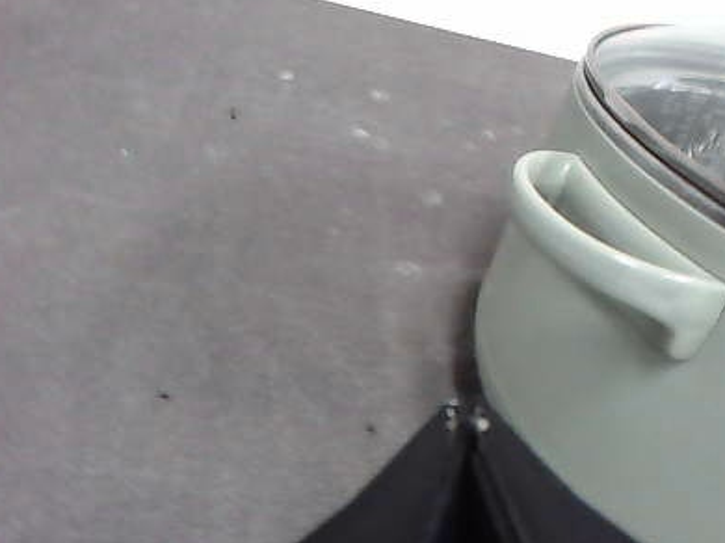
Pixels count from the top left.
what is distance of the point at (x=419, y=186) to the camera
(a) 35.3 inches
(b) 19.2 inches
b
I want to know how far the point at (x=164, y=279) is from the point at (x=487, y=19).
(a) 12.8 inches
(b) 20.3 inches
b
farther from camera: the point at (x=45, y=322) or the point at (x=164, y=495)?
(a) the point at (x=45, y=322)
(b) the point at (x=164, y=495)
a
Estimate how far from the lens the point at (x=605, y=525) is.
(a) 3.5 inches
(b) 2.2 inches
a
